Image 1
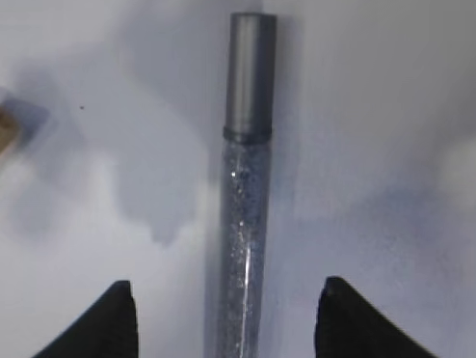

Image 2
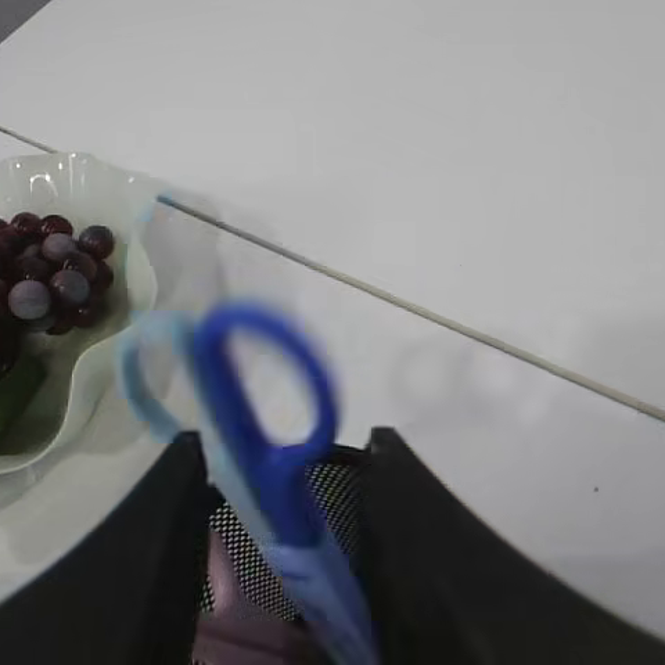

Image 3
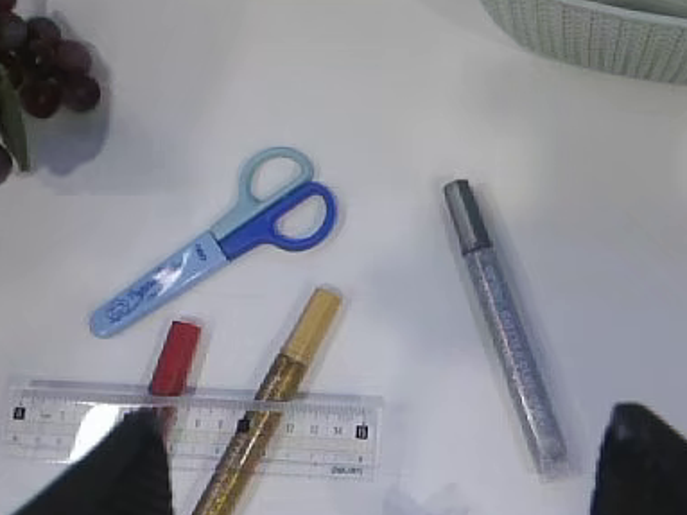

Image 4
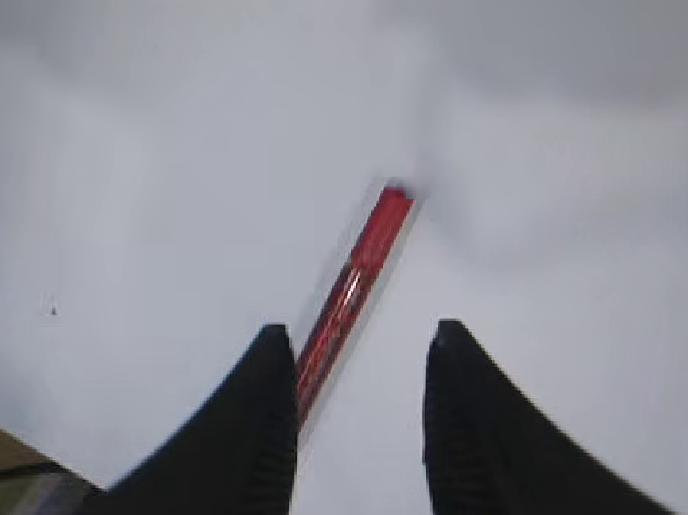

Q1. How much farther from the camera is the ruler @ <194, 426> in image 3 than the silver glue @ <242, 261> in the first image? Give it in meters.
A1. 0.232 meters

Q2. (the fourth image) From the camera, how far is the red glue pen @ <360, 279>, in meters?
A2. 0.284 meters

